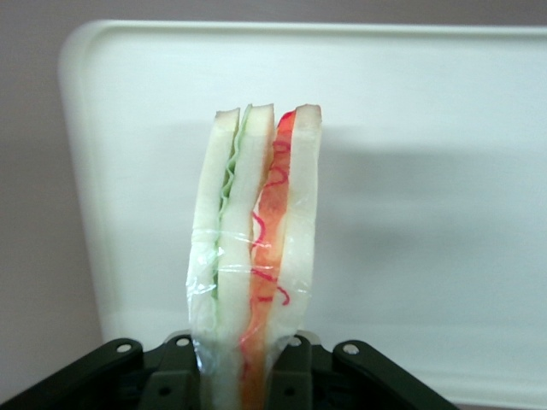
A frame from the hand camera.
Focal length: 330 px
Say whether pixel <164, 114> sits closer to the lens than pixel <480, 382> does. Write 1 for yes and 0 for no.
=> 1
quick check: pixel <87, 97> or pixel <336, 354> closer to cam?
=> Pixel <336, 354>
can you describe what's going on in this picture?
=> a black gripper is at the bottom of the view with a plastic-wrapped sandwich standing upright between its fingers. the sandwich has white bread with green and orange-red layers inside. behind it is a white tray on a greyish surface.
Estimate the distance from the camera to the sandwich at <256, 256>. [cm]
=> 10.6 centimetres
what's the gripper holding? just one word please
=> sandwich
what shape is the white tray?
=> it looks like a rectangle with rounded corners.
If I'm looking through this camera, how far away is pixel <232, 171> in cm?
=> 11.7 centimetres
